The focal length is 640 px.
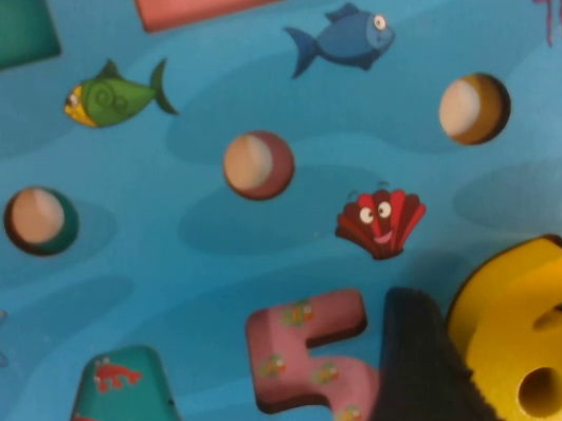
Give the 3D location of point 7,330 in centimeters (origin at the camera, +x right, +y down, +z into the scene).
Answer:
(-4.9, 2.1, 11.6)

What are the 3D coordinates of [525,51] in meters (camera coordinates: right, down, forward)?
(0.042, -0.027, 0.111)

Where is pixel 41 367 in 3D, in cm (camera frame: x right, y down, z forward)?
(-4.3, 2.9, 11.9)

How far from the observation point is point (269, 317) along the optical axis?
0.397 feet

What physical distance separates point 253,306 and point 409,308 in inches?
1.16

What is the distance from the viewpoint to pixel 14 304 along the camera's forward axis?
0.115 meters

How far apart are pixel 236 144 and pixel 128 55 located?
0.023 meters

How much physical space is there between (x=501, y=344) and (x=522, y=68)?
49 mm

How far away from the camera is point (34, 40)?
0.349 ft

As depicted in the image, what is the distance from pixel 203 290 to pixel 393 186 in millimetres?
39

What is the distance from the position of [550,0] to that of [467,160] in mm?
30

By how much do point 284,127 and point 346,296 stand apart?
0.034 m

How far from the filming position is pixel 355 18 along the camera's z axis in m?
0.108

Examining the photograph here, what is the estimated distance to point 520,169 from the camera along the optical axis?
11.6 cm

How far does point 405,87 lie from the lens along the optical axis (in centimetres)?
11.1

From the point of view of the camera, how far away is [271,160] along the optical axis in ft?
0.371

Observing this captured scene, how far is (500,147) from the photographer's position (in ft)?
0.376

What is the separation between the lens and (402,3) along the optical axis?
108mm
